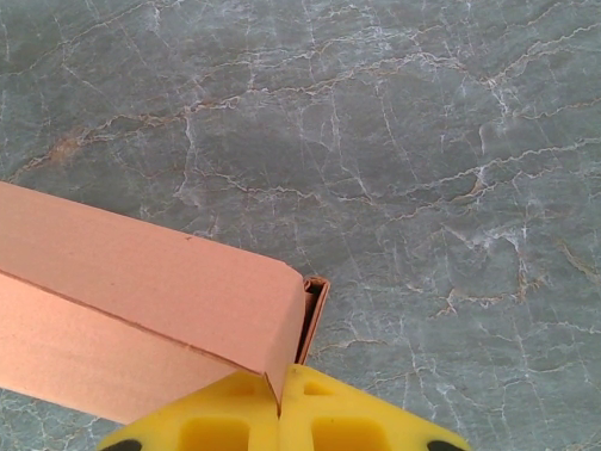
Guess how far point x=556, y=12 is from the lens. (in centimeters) 22.7 centimeters.
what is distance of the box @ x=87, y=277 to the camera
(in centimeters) 9.0 centimeters.
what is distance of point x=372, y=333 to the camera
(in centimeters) 20.4 centimeters.
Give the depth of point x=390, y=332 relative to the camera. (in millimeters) 203 millimeters.
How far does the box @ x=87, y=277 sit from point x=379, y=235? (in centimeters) 14.3 centimeters.
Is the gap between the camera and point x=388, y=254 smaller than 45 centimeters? Yes.
